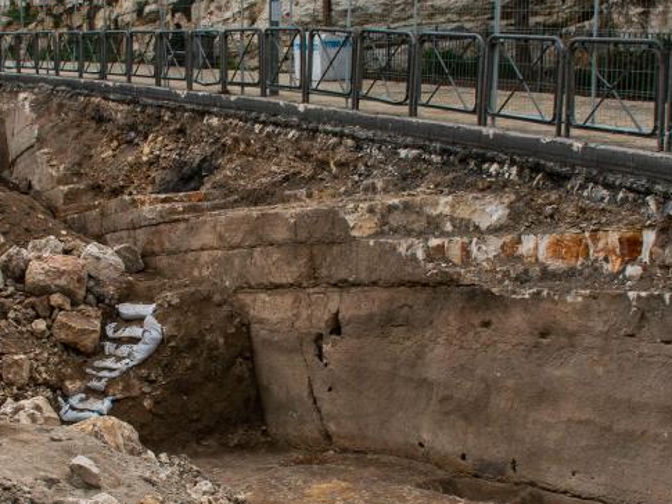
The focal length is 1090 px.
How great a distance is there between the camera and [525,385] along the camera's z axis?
29.4 ft

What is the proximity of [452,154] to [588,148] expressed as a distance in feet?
5.17

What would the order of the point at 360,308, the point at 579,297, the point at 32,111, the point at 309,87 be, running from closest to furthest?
the point at 579,297, the point at 360,308, the point at 309,87, the point at 32,111

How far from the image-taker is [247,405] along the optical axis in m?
11.2

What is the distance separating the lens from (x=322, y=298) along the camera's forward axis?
10615 millimetres

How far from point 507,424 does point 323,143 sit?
154 inches

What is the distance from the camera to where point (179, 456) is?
978 centimetres

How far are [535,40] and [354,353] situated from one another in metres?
3.27

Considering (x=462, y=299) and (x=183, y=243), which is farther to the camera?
(x=183, y=243)

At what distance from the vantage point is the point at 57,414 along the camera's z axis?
10060 millimetres

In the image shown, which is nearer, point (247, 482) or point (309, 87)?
point (247, 482)

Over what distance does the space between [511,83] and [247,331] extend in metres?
3.63

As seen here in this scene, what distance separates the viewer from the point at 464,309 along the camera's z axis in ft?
30.8

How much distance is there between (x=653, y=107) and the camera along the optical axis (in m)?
9.27

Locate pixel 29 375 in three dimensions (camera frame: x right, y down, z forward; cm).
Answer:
(-296, 120, 1040)

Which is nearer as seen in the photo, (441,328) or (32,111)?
(441,328)

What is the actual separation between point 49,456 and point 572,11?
782 cm

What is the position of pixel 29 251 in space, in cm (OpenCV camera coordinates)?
(-347, -1, 1217)

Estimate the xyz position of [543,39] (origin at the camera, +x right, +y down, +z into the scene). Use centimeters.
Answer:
(173, -178, 929)

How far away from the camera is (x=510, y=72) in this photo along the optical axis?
10.4 meters

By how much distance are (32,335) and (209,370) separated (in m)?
1.84

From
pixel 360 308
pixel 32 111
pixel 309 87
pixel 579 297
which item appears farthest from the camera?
pixel 32 111

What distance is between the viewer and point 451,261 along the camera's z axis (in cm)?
956
